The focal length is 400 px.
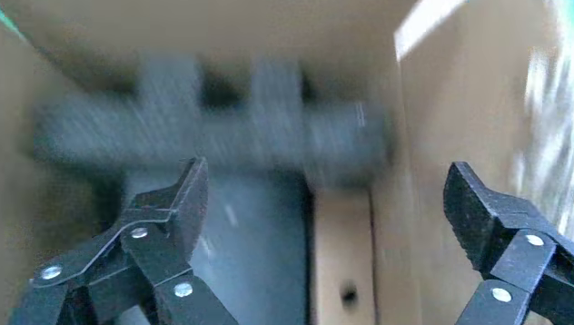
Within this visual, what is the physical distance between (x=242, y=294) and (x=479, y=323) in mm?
330

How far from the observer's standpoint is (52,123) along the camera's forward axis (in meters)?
0.339

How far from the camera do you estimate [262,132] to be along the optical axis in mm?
350

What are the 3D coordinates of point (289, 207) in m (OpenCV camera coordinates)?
(0.003, 0.044, 0.395)

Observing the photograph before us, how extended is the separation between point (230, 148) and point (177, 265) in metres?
0.257

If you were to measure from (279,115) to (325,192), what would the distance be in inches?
3.80

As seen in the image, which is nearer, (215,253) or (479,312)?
(479,312)

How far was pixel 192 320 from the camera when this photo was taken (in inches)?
3.05

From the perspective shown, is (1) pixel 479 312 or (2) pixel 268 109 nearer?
(1) pixel 479 312

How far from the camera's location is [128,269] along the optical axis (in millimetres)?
99

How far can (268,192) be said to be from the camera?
15.50 inches

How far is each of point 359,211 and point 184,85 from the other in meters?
0.207

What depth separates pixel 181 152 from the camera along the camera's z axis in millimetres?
343

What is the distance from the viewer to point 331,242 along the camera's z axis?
39.4 cm

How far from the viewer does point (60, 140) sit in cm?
33.6

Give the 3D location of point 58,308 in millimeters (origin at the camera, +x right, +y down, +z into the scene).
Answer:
(-47, 30, 83)

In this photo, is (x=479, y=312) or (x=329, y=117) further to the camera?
(x=329, y=117)

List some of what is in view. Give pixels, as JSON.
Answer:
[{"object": "box", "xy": [344, 265]}]
